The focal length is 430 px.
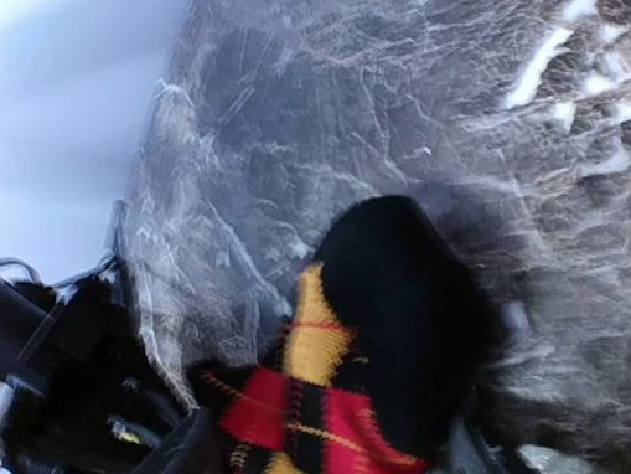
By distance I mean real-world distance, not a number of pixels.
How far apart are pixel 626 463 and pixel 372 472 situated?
65 millimetres

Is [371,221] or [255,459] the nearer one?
[371,221]

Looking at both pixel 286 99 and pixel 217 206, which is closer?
pixel 286 99

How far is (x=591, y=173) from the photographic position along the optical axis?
3.06 inches

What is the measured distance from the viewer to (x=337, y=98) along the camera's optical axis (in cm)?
15.7

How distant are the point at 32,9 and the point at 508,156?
0.517 m

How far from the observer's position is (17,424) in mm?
117

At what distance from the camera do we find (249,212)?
0.205 meters

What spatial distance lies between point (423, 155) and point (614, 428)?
0.288ft

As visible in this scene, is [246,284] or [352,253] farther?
[246,284]

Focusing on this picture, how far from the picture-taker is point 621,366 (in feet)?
0.221

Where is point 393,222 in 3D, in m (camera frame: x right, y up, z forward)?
(0.019, 0.003, 0.104)

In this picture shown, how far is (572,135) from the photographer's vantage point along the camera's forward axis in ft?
0.268

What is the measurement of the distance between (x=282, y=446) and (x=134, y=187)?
40.1 cm

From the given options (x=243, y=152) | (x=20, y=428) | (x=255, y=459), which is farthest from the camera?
(x=243, y=152)

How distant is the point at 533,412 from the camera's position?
8.2 cm

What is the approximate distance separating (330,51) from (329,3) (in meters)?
0.029

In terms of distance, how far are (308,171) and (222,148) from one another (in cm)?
9.8

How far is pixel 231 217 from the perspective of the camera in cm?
22.3

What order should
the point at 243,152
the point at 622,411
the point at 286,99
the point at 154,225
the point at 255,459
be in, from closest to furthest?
1. the point at 622,411
2. the point at 255,459
3. the point at 286,99
4. the point at 243,152
5. the point at 154,225

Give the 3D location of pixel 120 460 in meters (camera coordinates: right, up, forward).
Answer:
(-0.076, -0.088, 0.139)

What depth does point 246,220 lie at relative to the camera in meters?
0.208

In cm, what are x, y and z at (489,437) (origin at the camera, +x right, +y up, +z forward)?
(4.2, -4.9, 9.0)
